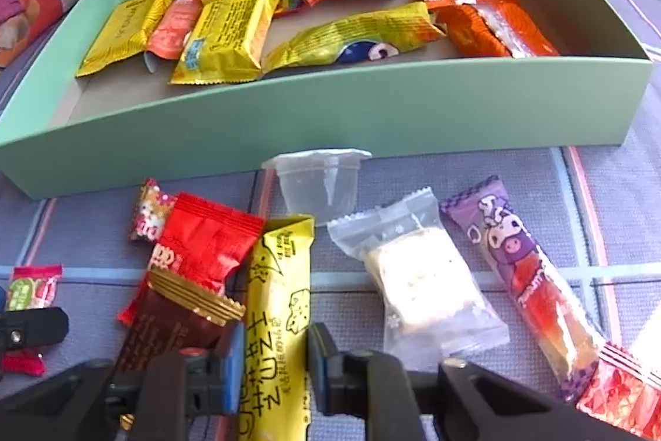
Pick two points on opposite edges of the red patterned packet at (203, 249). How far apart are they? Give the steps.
Physical size ≈ 3.8 cm
Endpoints: (192, 281), (220, 204)
Apparent size = sqrt((220 - 192)^2 + (281 - 204)^2) = 82 px
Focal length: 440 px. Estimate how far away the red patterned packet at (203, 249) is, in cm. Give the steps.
Depth = focal length * physical size / apparent size = 440 * 3.8 / 82 = 20.4 cm
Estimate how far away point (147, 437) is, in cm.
6.1
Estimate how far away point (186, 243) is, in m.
0.193
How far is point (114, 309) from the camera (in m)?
0.209
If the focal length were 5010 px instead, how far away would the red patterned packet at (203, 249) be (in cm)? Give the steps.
Depth = focal length * physical size / apparent size = 5010 * 3.8 / 82 = 232.2 cm
